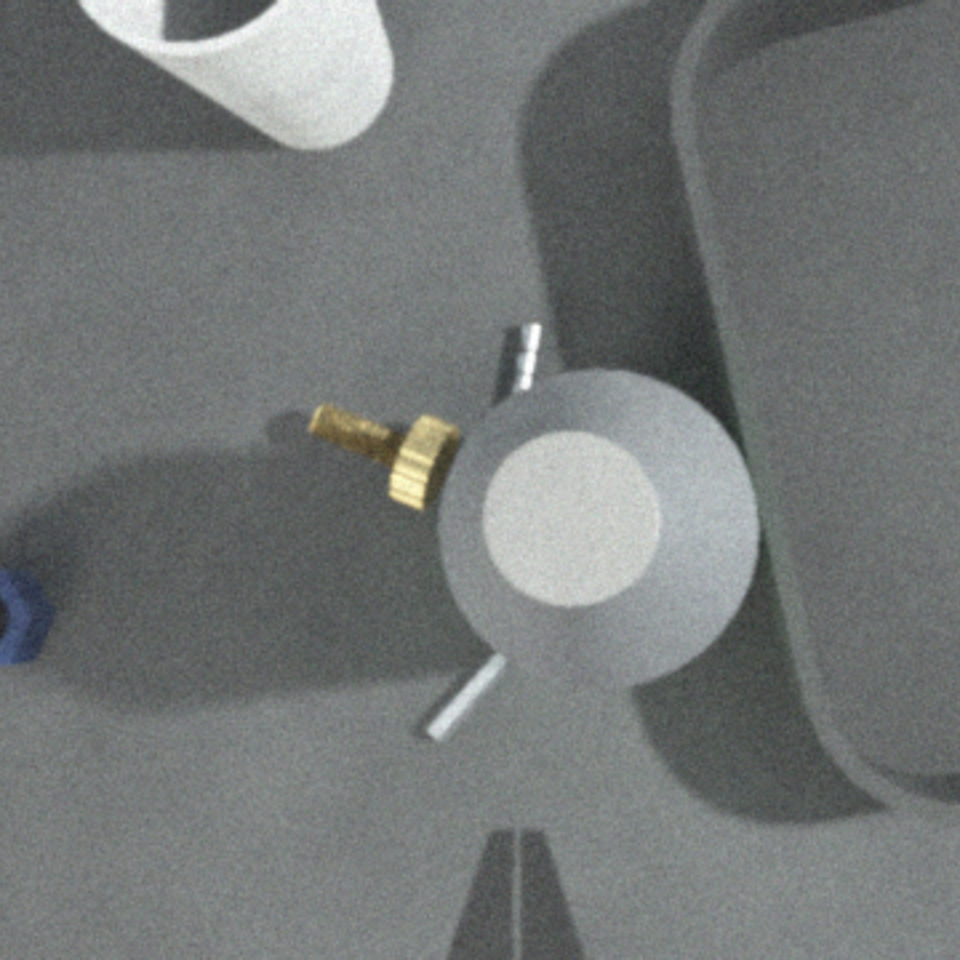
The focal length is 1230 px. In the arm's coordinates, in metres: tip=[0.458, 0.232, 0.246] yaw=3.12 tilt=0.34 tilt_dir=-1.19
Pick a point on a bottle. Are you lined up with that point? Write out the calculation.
Bottle: at (598, 529)
Where the gripper would land: (627, 667)
Offset right in the image ≈ 0.004 m
Offset up in the image ≈ 0.039 m
Image right, in the arm's axes = (cos(yaw), sin(yaw)) = (cos(3.12), sin(3.12)) = (-1.000, 0.022)
Image up, in the arm's axes = (-sin(yaw), cos(yaw)) = (-0.022, -1.000)
Move = offset right × image right + offset up × image up = 0.004 × (-1.000, 0.022) + 0.039 × (-0.022, -1.000) = (-0.005, -0.039) m
New position = tip + move = (0.458, 0.232) + (-0.005, -0.039) = (0.453, 0.193) m
Length of the move = √((-0.005)² + (-0.039)²) = 0.039 m
Lined up (within 0.02 m)? 0.039 ≥ 0.02, so no
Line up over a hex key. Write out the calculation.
Hex key: at (468, 694)
Where the gripper would land: (627, 667)
Offset right in the image ≈ -0.051 m
Offset up in the image ≈ -0.010 m
Image right, in the arm's axes = (cos(yaw), sin(yaw)) = (cos(3.12), sin(3.12)) = (-1.000, 0.022)
Image up, in the arm's axes = (-sin(yaw), cos(yaw)) = (-0.022, -1.000)
Move = offset right × image right + offset up × image up = -0.051 × (-1.000, 0.022) + (-0.010) × (-0.022, -1.000) = (0.051, 0.009) m
New position = tip + move = (0.458, 0.232) + (0.051, 0.009) = (0.509, 0.241) m
Length of the move = √(0.051² + 0.009²) = 0.052 m
Already lined up (within 0.02 m)? 0.052 ≥ 0.02, so no
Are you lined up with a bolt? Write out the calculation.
Bolt: at (390, 449)
Where the gripper would land: (627, 667)
Offset right in the image ≈ -0.075 m
Offset up in the image ≈ 0.067 m
Image right, in the arm's axes = (cos(yaw), sin(yaw)) = (cos(3.12), sin(3.12)) = (-1.000, 0.022)
Image up, in the arm's axes = (-sin(yaw), cos(yaw)) = (-0.022, -1.000)
Move = offset right × image right + offset up × image up = -0.075 × (-1.000, 0.022) + 0.067 × (-0.022, -1.000) = (0.074, -0.069) m
New position = tip + move = (0.458, 0.232) + (0.074, -0.069) = (0.532, 0.163) m
Length of the move = √(0.074² + (-0.069)²) = 0.101 m
Lined up (within 0.02 m)? 0.101 ≥ 0.02, so no
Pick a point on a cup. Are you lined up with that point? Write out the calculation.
Cup: at (270, 65)
Where the gripper would land: (627, 667)
Offset right in the image ≈ -0.095 m
Offset up in the image ≈ 0.167 m
Image right, in the arm's axes = (cos(yaw), sin(yaw)) = (cos(3.12), sin(3.12)) = (-1.000, 0.022)
Image up, in the arm's axes = (-sin(yaw), cos(yaw)) = (-0.022, -1.000)
Move = offset right × image right + offset up × image up = -0.095 × (-1.000, 0.022) + 0.167 × (-0.022, -1.000) = (0.091, -0.169) m
New position = tip + move = (0.458, 0.232) + (0.091, -0.169) = (0.549, 0.063) m
Length of the move = √(0.091² + (-0.169)²) = 0.192 m
Lined up (within 0.02 m)? 0.192 ≥ 0.02, so no
